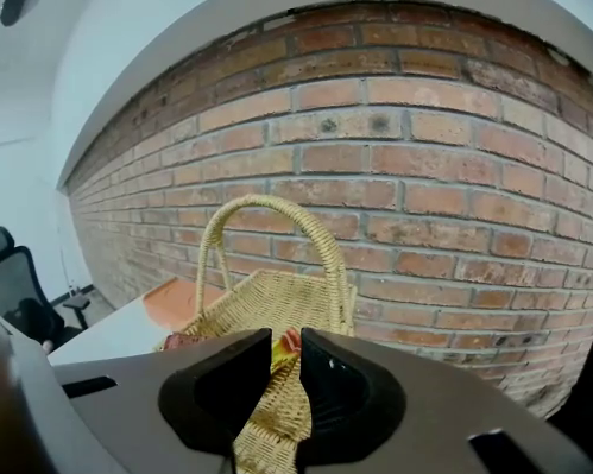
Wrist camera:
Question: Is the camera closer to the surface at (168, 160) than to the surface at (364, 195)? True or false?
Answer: false

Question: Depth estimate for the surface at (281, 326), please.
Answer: 210 mm

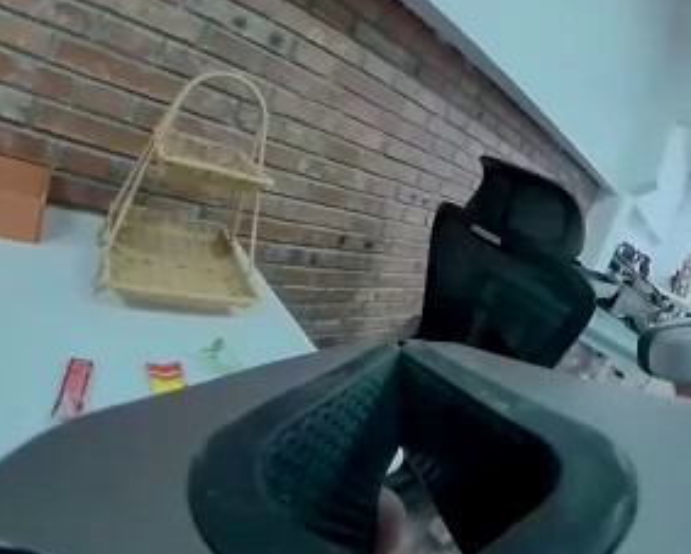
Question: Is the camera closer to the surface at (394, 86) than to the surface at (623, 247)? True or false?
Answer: true

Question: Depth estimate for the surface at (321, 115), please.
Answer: 800 mm

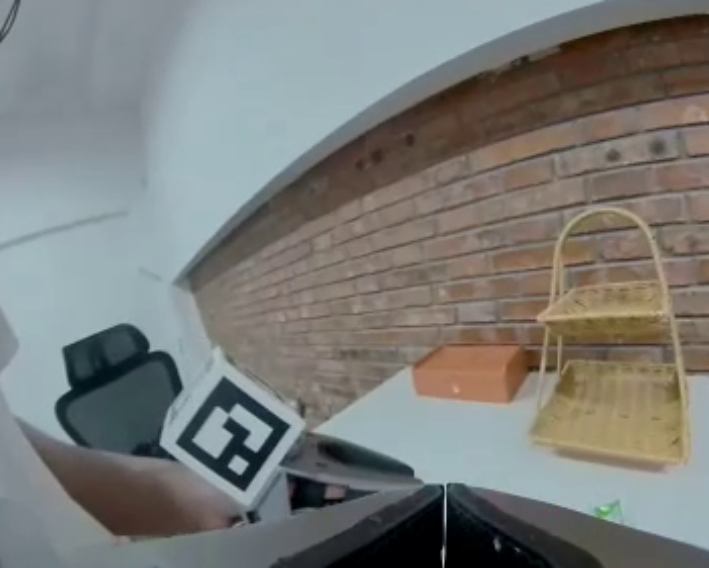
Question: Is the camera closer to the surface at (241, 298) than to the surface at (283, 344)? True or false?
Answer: false

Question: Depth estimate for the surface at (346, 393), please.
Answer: 1233 mm

